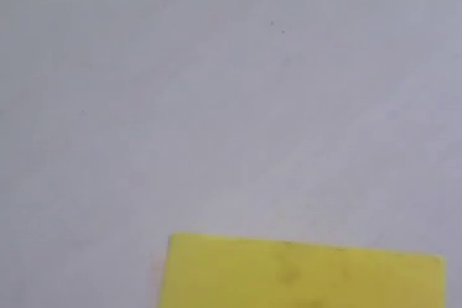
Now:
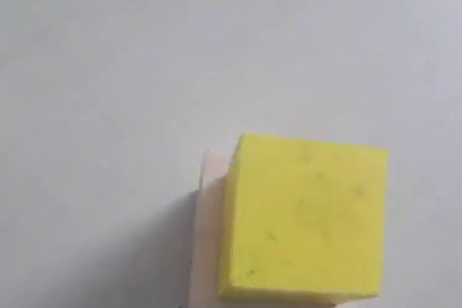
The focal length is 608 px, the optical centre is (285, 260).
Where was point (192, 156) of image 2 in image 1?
hidden
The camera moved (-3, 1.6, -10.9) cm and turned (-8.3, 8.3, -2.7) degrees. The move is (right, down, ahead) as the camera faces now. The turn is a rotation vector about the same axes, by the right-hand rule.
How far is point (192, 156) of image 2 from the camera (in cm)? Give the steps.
In image 1: hidden, so can't triangulate
Depth by eye: about 37.3 cm
